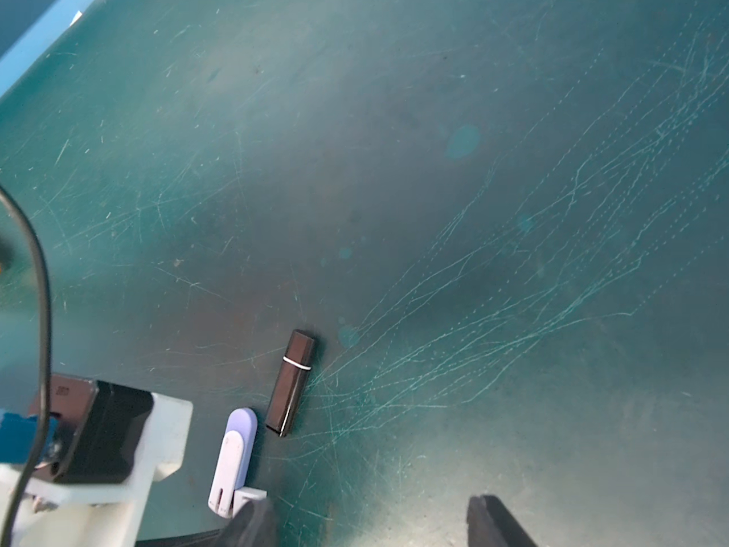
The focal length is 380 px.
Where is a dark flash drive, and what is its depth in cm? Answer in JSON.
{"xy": [295, 370], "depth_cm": 22.4}
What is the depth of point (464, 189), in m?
0.208
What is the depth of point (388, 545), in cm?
19.9
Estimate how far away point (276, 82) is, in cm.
27.0
